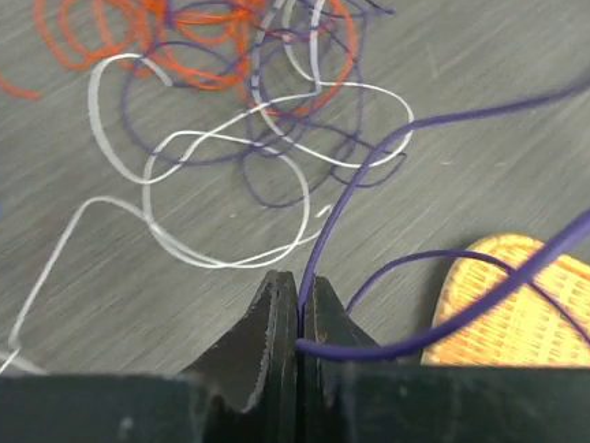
- How far into the scene is point x=194, y=404, counting from the camera?
- It's 0.036 metres away.
- So is point x=400, y=130 further from the camera than 0.2 metres, would you say?
- Yes.
- Measure point x=400, y=130 to point x=194, y=404, straight line.
- About 0.368 metres, straight-line.
- Can you tell how far point x=253, y=193 is from the camera?
- Roughly 0.345 metres from the viewpoint.
- Need depth of point x=131, y=29 from the camera.
- The camera is 0.341 metres from point x=131, y=29.
